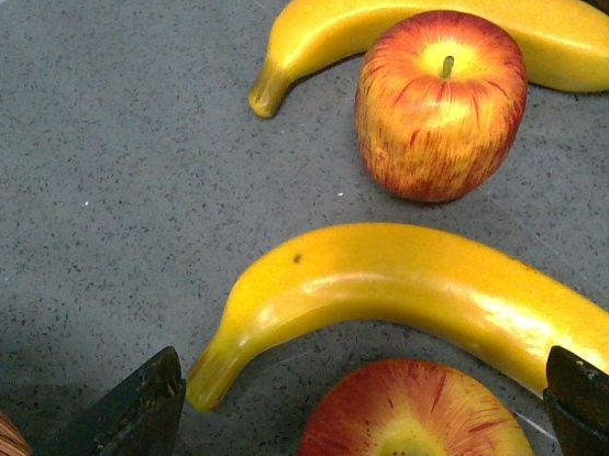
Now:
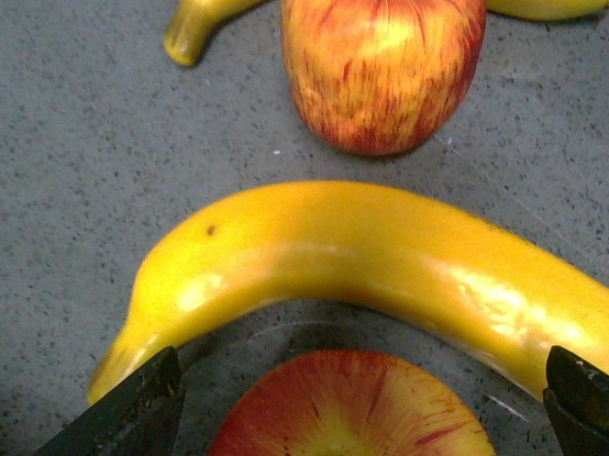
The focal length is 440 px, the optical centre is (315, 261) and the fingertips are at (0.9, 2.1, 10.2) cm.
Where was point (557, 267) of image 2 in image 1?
[581, 303]
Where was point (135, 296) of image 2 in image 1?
[229, 309]
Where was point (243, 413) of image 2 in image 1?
[333, 402]
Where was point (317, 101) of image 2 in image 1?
[384, 157]
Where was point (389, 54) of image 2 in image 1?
[449, 127]
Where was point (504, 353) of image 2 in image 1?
[535, 372]
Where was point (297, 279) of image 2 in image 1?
[365, 303]
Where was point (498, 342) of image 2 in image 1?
[531, 362]
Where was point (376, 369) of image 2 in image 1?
[437, 374]
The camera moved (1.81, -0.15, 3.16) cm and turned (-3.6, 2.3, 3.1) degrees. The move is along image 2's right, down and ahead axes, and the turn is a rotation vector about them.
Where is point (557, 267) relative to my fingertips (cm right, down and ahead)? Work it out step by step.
Same point in image 1: (581, 303)
Lens distortion: small
With the camera's turn undone = (581, 303) rotated by (3.6, -2.3, -3.1) degrees = (558, 261)
Disparity in y = 261 − 267 = -6 px, too small to triangulate
Depth ≈ 12.5 cm
Right of the camera = (x − centre x) × depth ÷ focal length = (557 − 315) × 12.5 ÷ 440 = 6.9 cm
Down from the camera = (y − centre y) × depth ÷ focal length = (267 − 261) × 12.5 ÷ 440 = 0.2 cm
Offset = (right, down, depth) − fingertips = (6.9, 0.2, 12.5) − (0.9, 2.1, 10.2) = (6.0, -1.9, 2.3) cm
Would closing now pinch that exact spot? no
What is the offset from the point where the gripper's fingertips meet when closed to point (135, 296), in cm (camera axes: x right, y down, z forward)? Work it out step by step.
Same point in image 1: (229, 309)
Lens distortion: small
With the camera's turn undone = (229, 309) rotated by (3.6, -2.3, -3.1) degrees = (213, 287)
Disparity in x = 213 − 135 = 78 px
Pixels from centre = 213 − 315 = -102 px
Depth = (focal length × move right − pixels from centre × move ahead) ÷ disparity = (440 × 1.81 − (-102) × 3.16) ÷ 78 = (796.4 − (-322.32)) ÷ 78 = 1118.72 ÷ 78 = 14.3 cm
Right of the camera = (x − centre x) × depth ÷ focal length = (135 − 315) × 14.3 ÷ 440 = -5.8 cm
Down from the camera = (y − centre y) × depth ÷ focal length = (296 − 261) × 14.3 ÷ 440 = 1.1 cm
Offset = (right, down, depth) − fingertips = (-5.8, 1.1, 14.3) − (0.9, 2.1, 10.2) = (-6.7, -1.0, 4.1) cm
Would closing now pinch that exact spot? no
